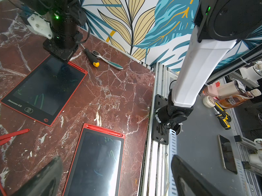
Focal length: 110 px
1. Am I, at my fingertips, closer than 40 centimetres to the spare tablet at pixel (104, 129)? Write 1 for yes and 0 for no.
1
